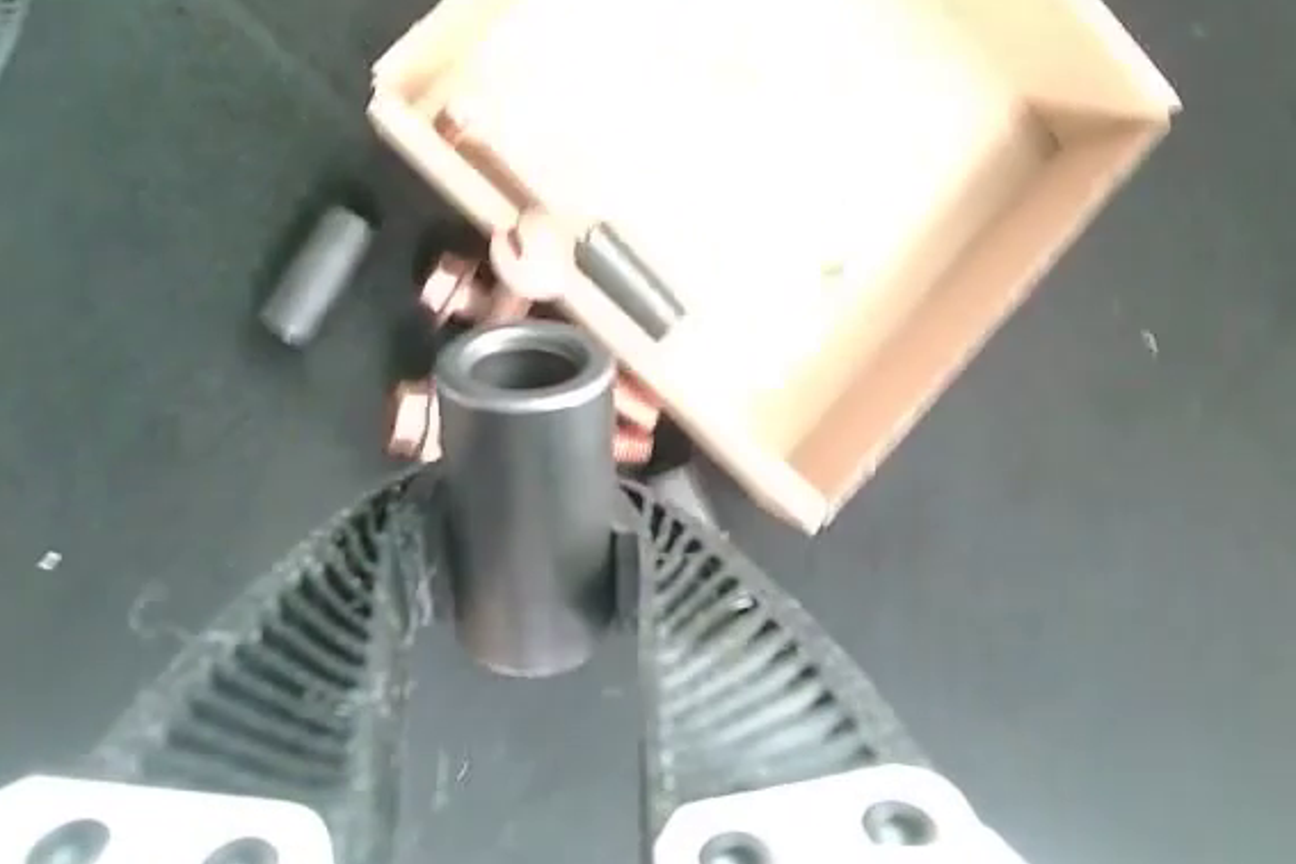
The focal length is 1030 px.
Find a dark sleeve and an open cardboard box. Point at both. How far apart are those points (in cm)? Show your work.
Dark sleeve: at (529, 435), depth ≈ 11.1 cm
Open cardboard box: at (979, 10), depth ≈ 30.1 cm
Gap across the image ≈ 16.2 cm
Depth gap = 30.1 - 11.1 = 19.0 cm
Straight-line distance = sqrt(gap across the image^2 + depth gap^2) = sqrt(16.2^2 + 19.0^2) = 25.0 cm
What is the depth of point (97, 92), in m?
0.267
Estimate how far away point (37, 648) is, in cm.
27.1
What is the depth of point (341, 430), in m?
0.282
